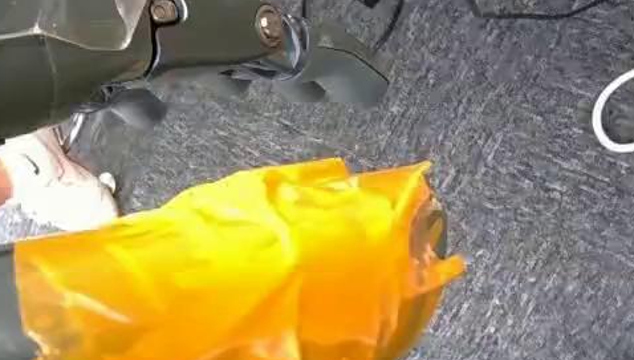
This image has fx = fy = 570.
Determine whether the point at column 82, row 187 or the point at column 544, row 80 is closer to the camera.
The point at column 544, row 80
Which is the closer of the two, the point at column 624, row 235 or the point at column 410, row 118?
The point at column 624, row 235
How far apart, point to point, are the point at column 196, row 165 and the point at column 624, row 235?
558 mm
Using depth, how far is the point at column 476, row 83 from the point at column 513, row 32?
65 mm
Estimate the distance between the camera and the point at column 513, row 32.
682 mm
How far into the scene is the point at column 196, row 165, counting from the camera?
864 mm
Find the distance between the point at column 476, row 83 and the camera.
688 mm
